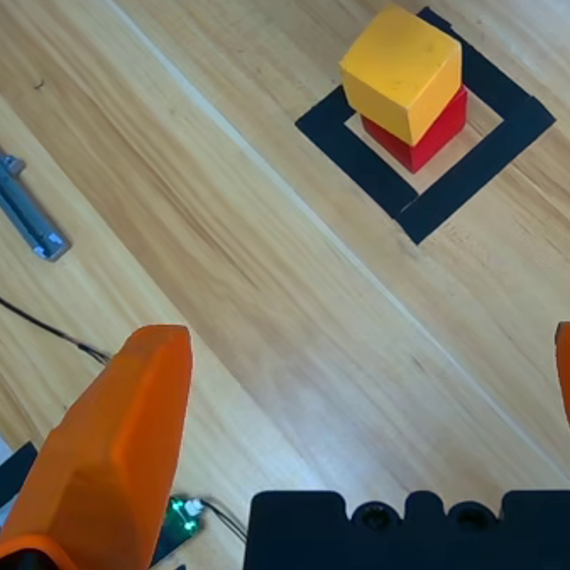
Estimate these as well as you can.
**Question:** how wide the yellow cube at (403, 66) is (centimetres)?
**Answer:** 5 cm.

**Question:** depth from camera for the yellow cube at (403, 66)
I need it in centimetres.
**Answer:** 29 cm.

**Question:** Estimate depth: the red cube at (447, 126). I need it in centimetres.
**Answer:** 34 cm.

